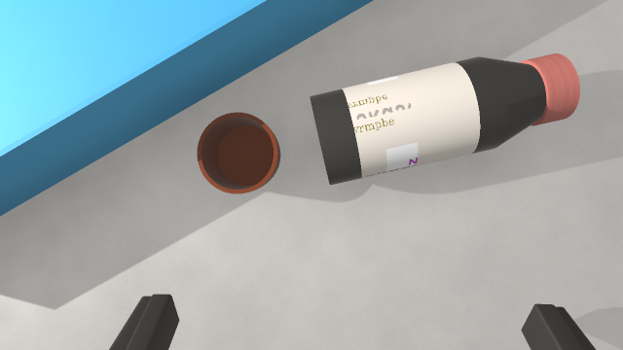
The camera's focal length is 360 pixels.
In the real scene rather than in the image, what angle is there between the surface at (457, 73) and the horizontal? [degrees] 39
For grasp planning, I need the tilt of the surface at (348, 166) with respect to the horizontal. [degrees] 45
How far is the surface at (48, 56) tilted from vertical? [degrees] 90
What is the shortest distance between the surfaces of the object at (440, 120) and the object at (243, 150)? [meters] 0.020
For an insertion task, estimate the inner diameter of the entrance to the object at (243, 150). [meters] 0.034
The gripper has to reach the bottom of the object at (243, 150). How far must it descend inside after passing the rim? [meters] 0.020
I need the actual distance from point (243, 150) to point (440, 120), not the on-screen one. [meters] 0.098
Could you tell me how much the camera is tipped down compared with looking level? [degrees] 87
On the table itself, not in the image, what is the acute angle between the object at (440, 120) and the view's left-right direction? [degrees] 13
